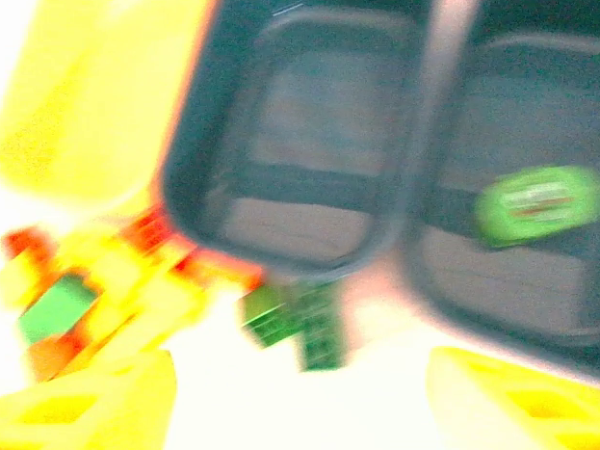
Guess how far the point at (35,303) is from the lens. Tell me briefly. -> Around 28.3 cm.
How far is the point at (486,43) from me, looking through this camera? Tell me briefly. -> Somewhere near 29.0 cm.
Depth of the point at (518,288) from the viewer? Tell me briefly. -> 25.5 cm, roughly.
So how far away from us is the point at (575,298) in this picture? Tell me briefly. -> It's about 24.7 cm away.
